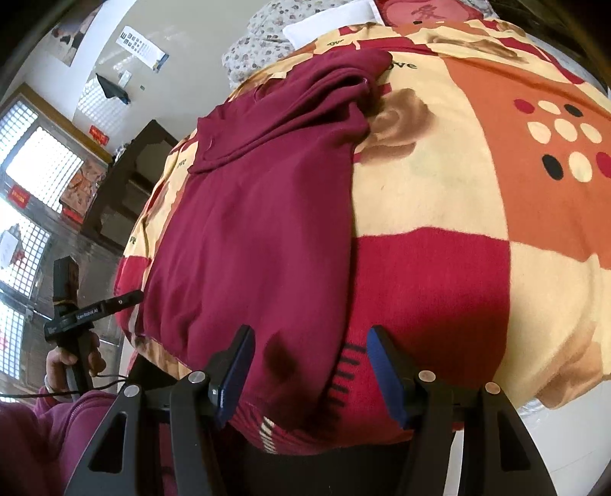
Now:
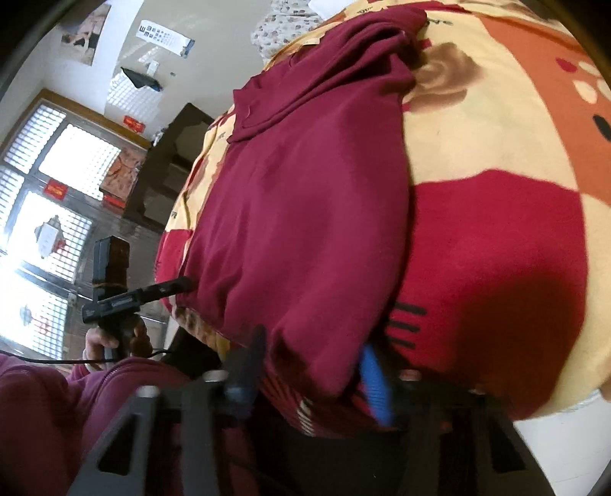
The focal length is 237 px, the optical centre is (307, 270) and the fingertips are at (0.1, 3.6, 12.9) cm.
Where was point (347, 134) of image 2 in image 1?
[301, 182]
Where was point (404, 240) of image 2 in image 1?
[346, 289]
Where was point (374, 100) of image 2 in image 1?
[329, 151]
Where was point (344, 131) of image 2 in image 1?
[298, 180]
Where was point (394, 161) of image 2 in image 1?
[340, 216]
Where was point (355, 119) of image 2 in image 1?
[309, 168]
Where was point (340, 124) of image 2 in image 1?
[296, 172]
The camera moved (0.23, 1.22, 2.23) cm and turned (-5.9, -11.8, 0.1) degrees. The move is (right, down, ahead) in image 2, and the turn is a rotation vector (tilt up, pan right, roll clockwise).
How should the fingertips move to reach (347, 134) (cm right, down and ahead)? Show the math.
Same point in image 1: (301, 182)
Lens distortion: too large to triangulate
Depth by eye ≈ 14.5 cm
Right of the camera ≈ 2.8 cm
Down from the camera ≈ -9.6 cm
From the fingertips = (right, down, depth) − fingertips = (2.8, -9.6, 14.5) − (0.1, 3.6, 12.9) = (2.7, -13.2, 1.6) cm
Between the fingers? no
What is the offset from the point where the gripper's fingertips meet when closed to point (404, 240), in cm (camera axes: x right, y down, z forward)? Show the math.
Same point in image 1: (346, 289)
Lens distortion: too large to triangulate
Depth by eye ≈ 10.9 cm
Right of the camera ≈ 4.8 cm
Down from the camera ≈ -1.5 cm
From the fingertips = (right, down, depth) − fingertips = (4.8, -1.5, 10.9) − (0.1, 3.6, 12.9) = (4.7, -5.1, -2.0) cm
Between the fingers? no
